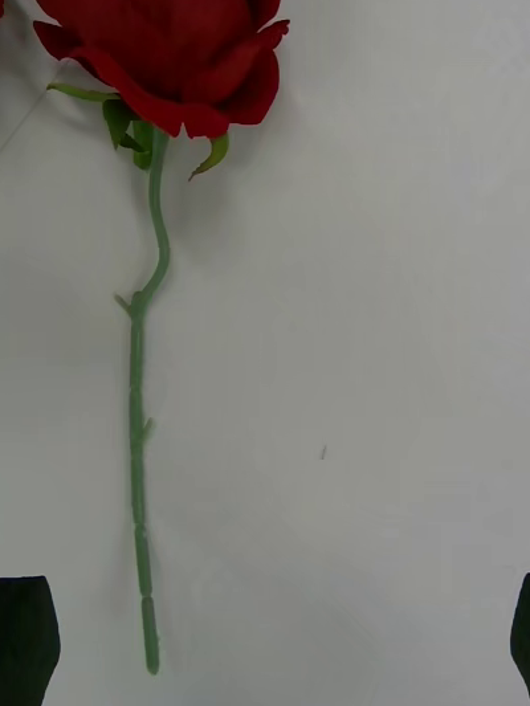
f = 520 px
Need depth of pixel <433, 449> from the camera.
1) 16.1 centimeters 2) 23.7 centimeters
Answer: 2
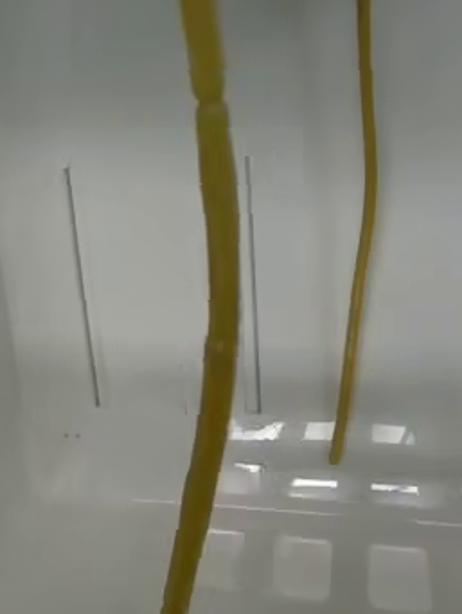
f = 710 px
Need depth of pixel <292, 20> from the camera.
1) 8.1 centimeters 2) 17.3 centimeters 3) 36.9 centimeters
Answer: 2
